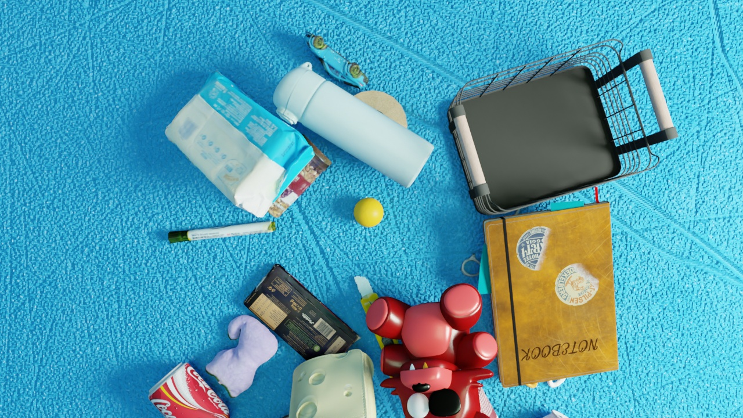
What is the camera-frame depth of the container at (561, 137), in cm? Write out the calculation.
Opposite edges: (459, 156), (663, 93)
Physical size across the line of sight ≈ 26.9 cm
Apparent size = √((663 - 459)² + (156 - 93)²) = 214 px
Focal length ≈ 530 px
Depth = focal length · physical size / apparent size = 530 · 26.9 / 214 = 66.6 cm
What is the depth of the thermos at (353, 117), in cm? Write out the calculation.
Opposite edges: (280, 80), (419, 173)
Physical size across the line of sight ≈ 21.3 cm
Apparent size = √((419 - 280)² + (173 - 80)²) = 167 px
Depth = focal length · physical size / apparent size = 530 · 21.3 / 167 = 67.6 cm
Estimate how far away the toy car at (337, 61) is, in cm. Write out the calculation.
Opposite edges: (305, 35), (368, 83)
Physical size across the line of sight ≈ 10.6 cm
Apparent size = √((368 - 305)² + (83 - 35)²) = 79 px
Depth = focal length · physical size / apparent size = 530 · 10.6 / 79 = 71.1 cm
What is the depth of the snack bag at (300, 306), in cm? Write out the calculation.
Opposite edges: (263, 279), (344, 352)
Physical size across the line of sight ≈ 15.1 cm
Apparent size = √((344 - 263)² + (352 - 279)²) = 109 px
Depth = focal length · physical size / apparent size = 530 · 15.1 / 109 = 73.4 cm
